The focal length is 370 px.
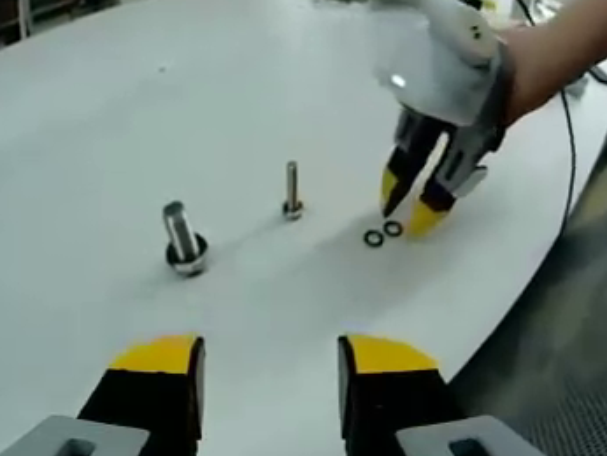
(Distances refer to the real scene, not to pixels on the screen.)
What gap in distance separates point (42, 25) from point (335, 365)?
4336 millimetres

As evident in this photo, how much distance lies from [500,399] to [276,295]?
0.197 m

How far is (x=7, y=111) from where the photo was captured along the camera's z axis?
0.472 meters

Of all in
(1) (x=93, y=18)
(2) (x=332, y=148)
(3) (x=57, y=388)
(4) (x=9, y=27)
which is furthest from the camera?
(4) (x=9, y=27)

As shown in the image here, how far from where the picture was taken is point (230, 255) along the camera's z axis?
12.42 inches

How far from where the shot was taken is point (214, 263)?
1.014ft

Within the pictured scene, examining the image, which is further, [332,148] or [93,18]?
[93,18]

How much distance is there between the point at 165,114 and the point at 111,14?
26.38 inches

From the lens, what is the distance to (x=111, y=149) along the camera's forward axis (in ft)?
1.327

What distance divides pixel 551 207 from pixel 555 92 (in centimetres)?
18.9

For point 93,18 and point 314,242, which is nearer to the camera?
point 314,242

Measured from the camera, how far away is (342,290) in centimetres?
29.7

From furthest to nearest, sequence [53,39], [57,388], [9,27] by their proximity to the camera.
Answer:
1. [9,27]
2. [53,39]
3. [57,388]

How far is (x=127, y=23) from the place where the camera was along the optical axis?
742mm

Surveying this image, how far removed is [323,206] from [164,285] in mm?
164

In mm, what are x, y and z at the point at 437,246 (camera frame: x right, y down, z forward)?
(123, 19, 327)

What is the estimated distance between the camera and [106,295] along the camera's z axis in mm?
280

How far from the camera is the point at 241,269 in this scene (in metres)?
0.307

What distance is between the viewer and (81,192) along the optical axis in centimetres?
35.6

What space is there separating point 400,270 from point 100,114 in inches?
17.51

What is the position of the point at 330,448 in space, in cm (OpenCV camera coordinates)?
(2.1, 14.8, 21.7)

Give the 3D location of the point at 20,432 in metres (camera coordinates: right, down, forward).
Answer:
(-0.206, 0.169, 0.190)
